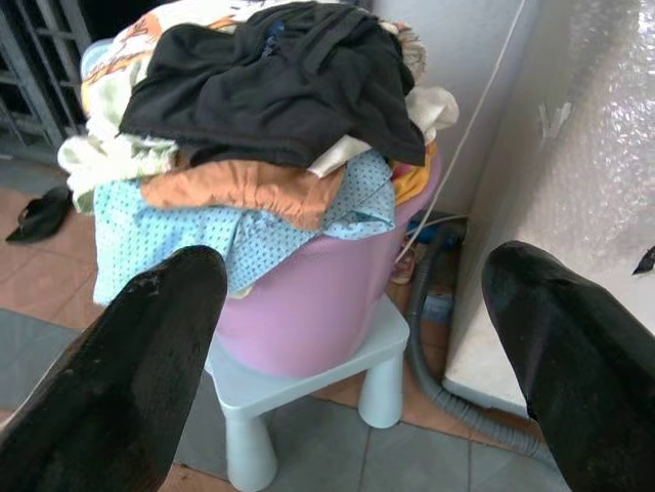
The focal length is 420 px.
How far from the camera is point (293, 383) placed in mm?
603

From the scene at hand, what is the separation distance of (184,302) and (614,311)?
0.242 ft

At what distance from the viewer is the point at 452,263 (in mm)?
1088

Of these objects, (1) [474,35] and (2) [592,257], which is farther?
(1) [474,35]

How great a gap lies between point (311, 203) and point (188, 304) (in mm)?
210

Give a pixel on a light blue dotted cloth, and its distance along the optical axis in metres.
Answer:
[234, 241], 0.307 metres

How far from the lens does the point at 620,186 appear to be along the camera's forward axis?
1.343 ft

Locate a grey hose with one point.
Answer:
[444, 401]

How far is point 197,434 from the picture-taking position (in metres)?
0.83

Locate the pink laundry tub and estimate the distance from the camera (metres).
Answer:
[308, 308], 0.435 metres

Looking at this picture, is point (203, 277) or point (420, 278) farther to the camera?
point (420, 278)

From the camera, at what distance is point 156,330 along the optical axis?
65mm

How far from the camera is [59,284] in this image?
3.424ft

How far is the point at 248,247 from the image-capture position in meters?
0.31

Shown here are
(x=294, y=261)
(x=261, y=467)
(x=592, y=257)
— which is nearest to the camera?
(x=294, y=261)

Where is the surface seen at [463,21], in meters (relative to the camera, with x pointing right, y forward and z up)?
(0.273, 0.877, 0.473)

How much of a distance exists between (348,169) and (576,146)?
263 millimetres

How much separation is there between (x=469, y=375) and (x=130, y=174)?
2.309 ft

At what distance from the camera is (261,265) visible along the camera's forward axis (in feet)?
1.03

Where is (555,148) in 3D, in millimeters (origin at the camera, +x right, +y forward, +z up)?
(241, 451, 105)
